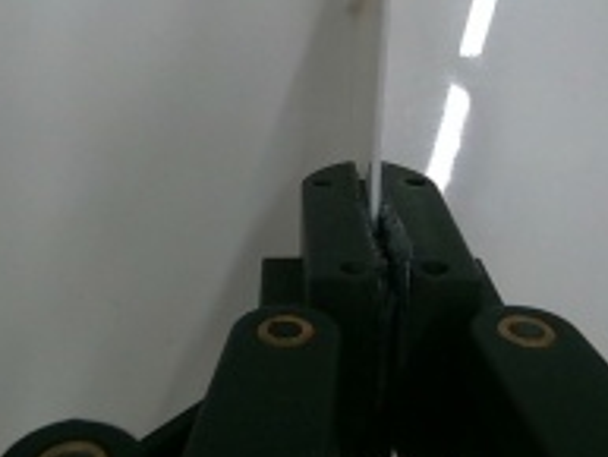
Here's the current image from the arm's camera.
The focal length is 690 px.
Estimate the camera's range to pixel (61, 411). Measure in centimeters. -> Approx. 18.2 cm
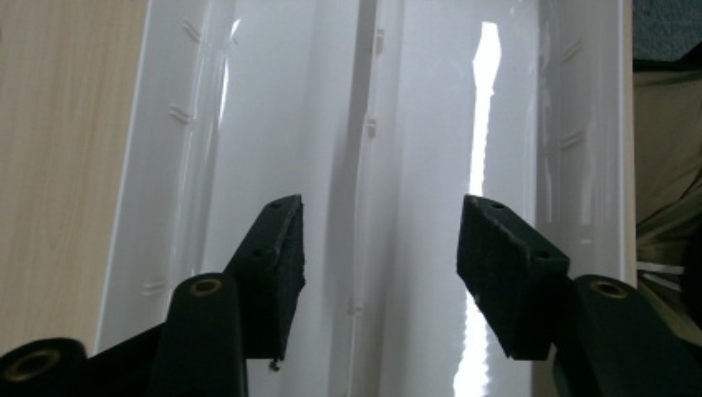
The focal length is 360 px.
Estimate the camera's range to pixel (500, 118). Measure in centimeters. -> Approx. 26.5 cm
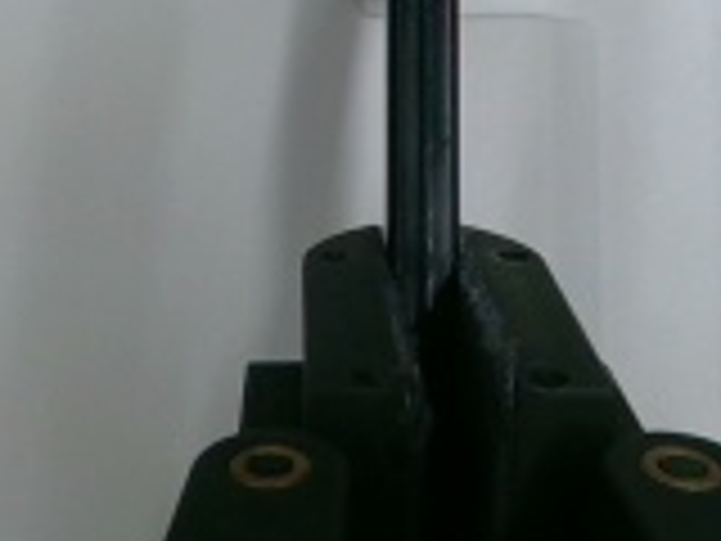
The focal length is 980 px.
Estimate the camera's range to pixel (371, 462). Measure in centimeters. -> Approx. 7.9 cm
